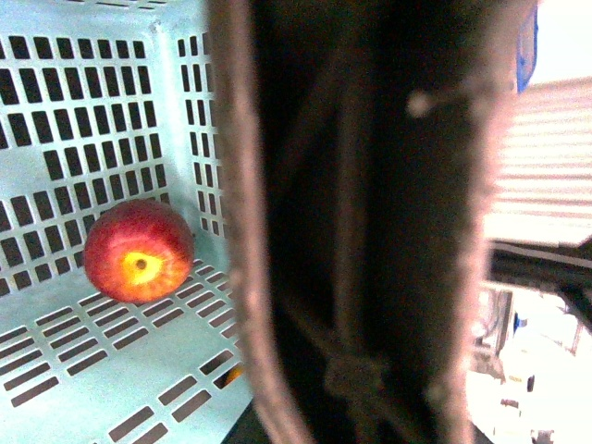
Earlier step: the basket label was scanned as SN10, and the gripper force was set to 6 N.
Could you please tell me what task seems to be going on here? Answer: The gripper seems to be placing fruit into a basket or picking it out.
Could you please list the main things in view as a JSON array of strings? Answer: ["round red and yellow fruit", "pale slotted basket", "dark gripper part"]
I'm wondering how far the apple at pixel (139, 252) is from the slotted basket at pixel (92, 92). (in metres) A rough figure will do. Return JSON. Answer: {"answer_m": 0.12}
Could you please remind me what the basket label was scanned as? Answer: The basket label was scanned as SN10.
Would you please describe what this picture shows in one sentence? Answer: A close-up wrist-camera view shows a dark gripper part in front of a pale slotted basket with a round red and yellow fruit inside, and a blurry, bright background to the right.
